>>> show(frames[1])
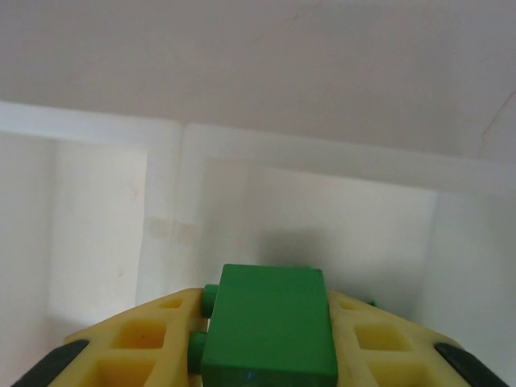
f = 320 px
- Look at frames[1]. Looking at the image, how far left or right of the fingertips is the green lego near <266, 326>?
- 0.1 cm to the right.
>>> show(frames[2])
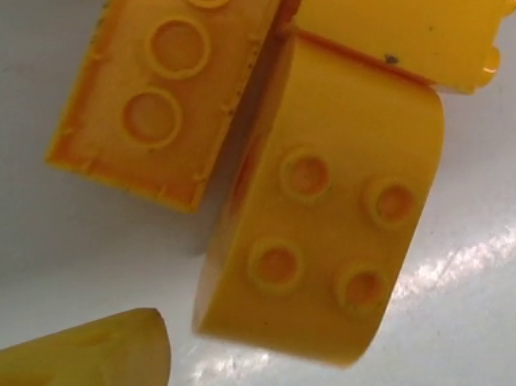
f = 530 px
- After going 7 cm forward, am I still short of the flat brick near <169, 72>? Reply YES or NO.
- NO.
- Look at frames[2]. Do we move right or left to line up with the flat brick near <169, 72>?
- Left.
